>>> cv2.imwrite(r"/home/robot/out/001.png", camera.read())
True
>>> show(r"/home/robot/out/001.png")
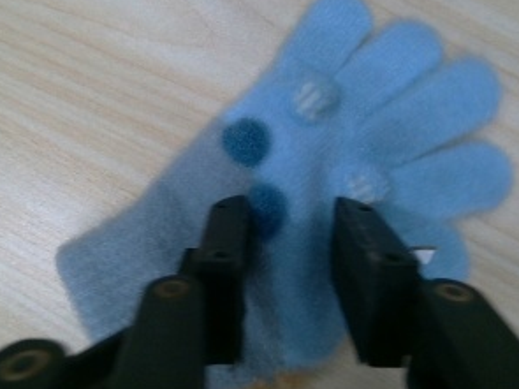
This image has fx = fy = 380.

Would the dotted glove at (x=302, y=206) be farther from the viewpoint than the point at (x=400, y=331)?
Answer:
Yes.
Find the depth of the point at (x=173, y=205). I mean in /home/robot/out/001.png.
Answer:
About 9.6 centimetres.
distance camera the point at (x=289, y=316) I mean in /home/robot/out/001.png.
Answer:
About 9.0 centimetres.
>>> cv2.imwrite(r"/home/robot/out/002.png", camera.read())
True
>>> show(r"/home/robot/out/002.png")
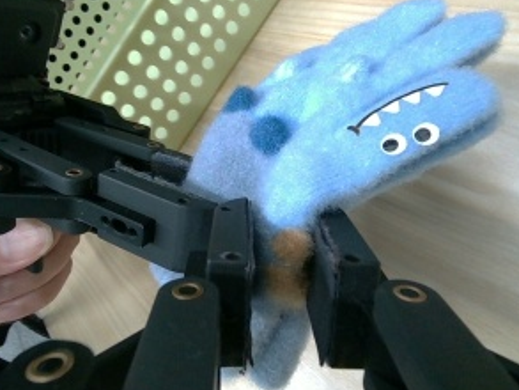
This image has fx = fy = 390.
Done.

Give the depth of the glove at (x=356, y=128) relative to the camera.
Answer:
About 9.0 centimetres.
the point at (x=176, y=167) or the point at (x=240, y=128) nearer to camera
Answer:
The point at (x=240, y=128).
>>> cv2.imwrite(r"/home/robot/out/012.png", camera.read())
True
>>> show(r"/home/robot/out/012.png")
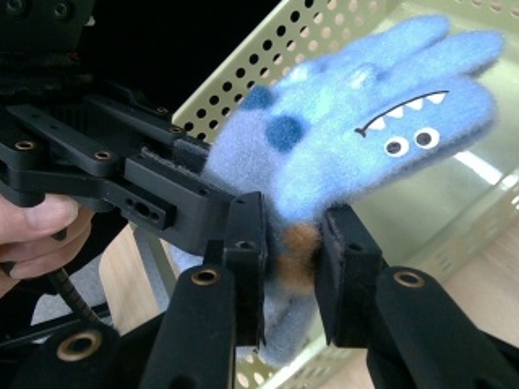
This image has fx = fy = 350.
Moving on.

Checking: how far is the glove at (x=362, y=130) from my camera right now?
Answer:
About 8.8 centimetres.
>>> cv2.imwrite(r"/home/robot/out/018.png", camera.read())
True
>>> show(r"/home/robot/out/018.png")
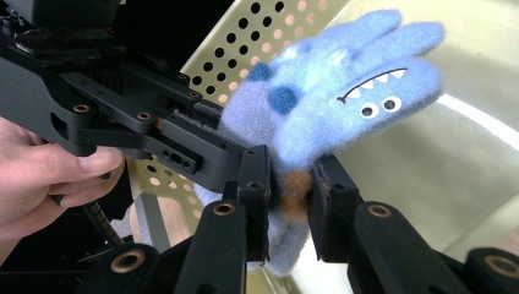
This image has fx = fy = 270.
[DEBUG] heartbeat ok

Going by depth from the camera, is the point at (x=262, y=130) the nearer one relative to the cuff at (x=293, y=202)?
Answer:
No.
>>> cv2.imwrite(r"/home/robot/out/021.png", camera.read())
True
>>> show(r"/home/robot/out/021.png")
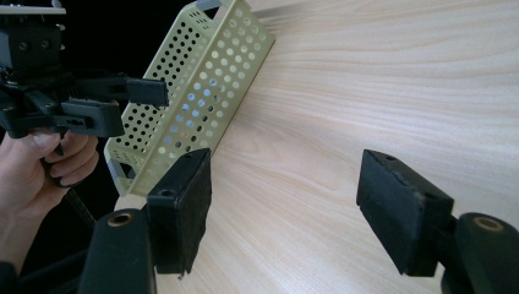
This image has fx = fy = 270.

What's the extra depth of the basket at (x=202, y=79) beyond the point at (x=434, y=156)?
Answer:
About 14.7 centimetres.
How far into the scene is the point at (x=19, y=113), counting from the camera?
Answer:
About 17.9 centimetres.
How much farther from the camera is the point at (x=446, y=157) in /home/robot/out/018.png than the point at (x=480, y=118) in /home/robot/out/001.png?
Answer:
4.8 centimetres.
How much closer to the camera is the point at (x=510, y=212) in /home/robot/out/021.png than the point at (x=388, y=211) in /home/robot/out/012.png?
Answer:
9.8 centimetres.
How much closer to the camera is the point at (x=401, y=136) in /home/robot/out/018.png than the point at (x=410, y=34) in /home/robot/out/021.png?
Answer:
5.2 centimetres.
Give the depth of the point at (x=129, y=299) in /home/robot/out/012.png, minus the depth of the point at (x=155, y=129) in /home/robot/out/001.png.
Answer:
23.4 centimetres.
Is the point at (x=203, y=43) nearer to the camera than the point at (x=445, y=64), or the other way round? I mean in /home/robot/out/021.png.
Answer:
The point at (x=445, y=64).
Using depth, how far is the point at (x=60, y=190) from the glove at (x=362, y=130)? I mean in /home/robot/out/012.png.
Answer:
About 9.4 centimetres.
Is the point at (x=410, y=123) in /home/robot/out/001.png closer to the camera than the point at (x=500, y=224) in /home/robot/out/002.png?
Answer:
Yes.
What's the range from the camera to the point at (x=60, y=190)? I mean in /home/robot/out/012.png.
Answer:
About 11.2 centimetres.
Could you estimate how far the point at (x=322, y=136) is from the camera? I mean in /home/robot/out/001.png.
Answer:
About 11.2 centimetres.
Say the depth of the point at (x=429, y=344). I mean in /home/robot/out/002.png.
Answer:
About 4.9 centimetres.
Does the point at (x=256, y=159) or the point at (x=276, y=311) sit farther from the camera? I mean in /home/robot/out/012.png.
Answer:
The point at (x=256, y=159).
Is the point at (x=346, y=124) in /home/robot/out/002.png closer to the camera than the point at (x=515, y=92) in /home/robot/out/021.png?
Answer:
Yes.
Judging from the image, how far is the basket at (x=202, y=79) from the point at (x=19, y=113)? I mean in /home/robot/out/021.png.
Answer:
About 18.5 centimetres.
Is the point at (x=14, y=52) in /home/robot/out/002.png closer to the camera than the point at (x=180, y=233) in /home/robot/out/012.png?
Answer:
No.
